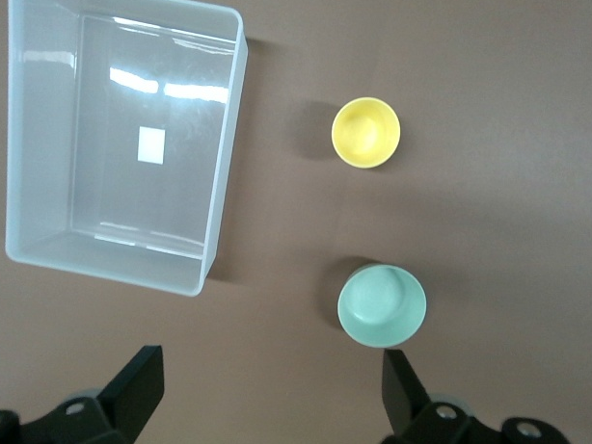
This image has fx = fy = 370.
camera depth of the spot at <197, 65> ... 0.488 m
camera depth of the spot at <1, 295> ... 0.569 m
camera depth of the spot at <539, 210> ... 0.515 m
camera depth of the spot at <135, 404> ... 0.125 m
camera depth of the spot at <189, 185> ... 0.523 m
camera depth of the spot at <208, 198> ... 0.525 m
